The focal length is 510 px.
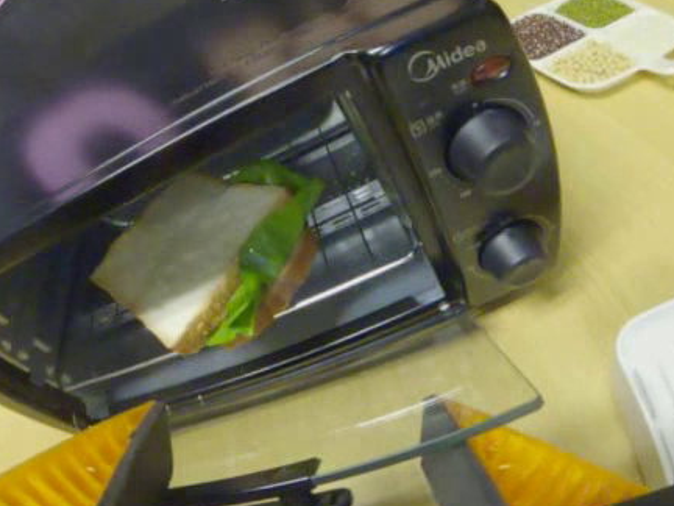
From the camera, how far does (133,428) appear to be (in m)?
0.128

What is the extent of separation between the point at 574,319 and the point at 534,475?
0.181 m

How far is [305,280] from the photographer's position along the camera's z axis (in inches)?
10.40

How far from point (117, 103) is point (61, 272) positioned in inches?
6.41

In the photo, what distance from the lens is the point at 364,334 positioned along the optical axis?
0.264m

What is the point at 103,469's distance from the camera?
103 mm

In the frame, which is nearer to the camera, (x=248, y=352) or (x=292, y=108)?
(x=292, y=108)

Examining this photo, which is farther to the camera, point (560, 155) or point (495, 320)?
point (560, 155)

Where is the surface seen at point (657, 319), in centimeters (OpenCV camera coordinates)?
(15.1, 3.9, 20.5)

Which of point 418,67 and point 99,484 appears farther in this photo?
point 418,67

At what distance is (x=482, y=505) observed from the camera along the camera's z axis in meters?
0.093

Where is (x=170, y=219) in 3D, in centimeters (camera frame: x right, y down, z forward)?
(-9.3, -2.1, 27.5)

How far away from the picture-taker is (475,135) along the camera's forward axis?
17.2 centimetres

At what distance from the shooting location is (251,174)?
0.270 metres

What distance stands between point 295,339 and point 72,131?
168 millimetres

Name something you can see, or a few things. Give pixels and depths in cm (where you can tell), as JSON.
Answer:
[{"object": "toaster oven", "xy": [286, 175]}, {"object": "sandwich", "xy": [208, 253], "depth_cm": 24.4}]

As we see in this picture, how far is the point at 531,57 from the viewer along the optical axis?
40.2 cm

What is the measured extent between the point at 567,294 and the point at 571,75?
0.228 m
